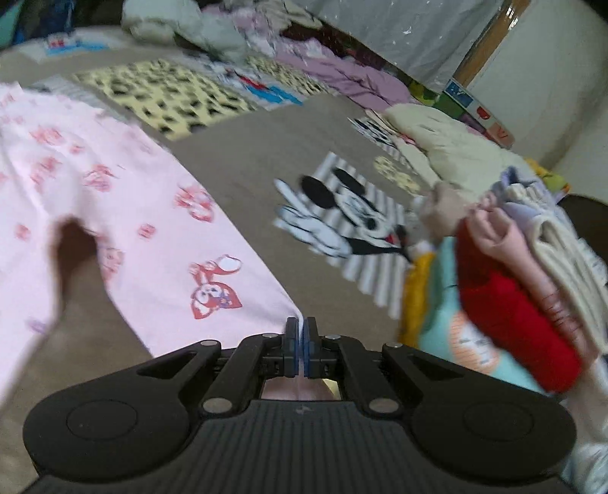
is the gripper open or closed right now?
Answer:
closed or nearly closed
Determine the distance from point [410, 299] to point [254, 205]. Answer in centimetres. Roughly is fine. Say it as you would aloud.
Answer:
Twenty-one centimetres
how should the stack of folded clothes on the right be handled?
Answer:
gently, supporting it from below so it doesn't topple
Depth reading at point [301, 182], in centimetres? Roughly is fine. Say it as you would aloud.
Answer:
Thirty-nine centimetres
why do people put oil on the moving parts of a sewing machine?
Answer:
it cuts down friction so the parts run smoothly and wear out more slowly.
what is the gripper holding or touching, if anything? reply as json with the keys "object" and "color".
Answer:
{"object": "printed garment", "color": "pale pink"}
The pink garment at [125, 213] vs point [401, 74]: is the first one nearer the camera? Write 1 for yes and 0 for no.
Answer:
1
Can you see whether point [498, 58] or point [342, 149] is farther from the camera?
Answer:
Point [498, 58]
